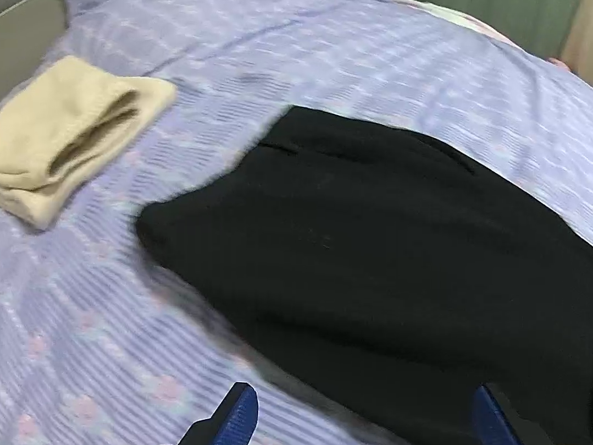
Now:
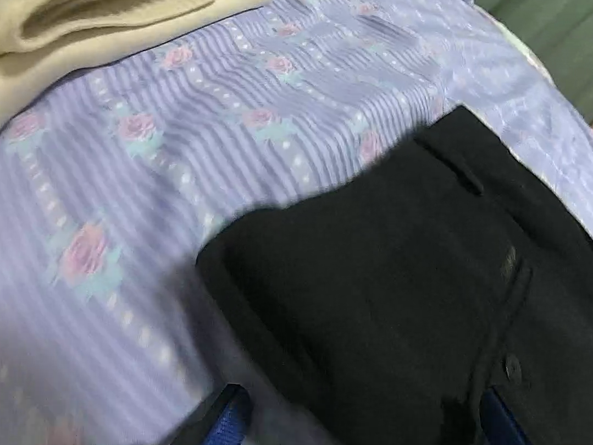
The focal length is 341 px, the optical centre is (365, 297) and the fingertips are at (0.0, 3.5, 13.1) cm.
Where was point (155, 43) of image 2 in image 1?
[115, 157]
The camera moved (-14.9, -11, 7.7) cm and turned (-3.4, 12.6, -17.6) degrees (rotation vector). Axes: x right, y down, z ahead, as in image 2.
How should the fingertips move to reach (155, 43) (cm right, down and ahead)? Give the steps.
Match in image 1: (115, 157)
Lens distortion: too large to triangulate
Estimated depth ≈ 14.5 cm
Right of the camera ≈ -13.9 cm
Down from the camera ≈ -16.8 cm
Offset = (right, down, depth) - fingertips = (-13.9, -16.8, 14.5) - (0.0, 3.5, 13.1) = (-13.9, -20.3, 1.4) cm
If I closed now, would that point be between the fingertips? no
